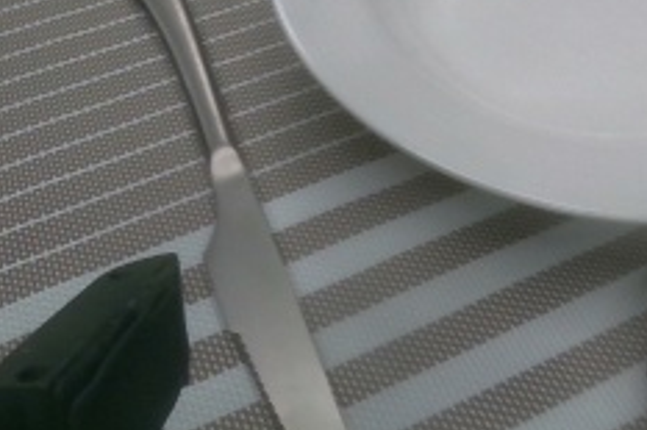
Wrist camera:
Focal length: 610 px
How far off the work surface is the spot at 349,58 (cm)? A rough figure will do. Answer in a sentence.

It's 3 centimeters up.

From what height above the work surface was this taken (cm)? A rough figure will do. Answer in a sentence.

It's 16 centimeters up.

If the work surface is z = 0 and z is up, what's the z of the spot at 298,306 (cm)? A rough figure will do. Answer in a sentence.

Its height is 0 centimeters.

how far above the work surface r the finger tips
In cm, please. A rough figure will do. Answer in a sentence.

The drop is 5 centimeters.

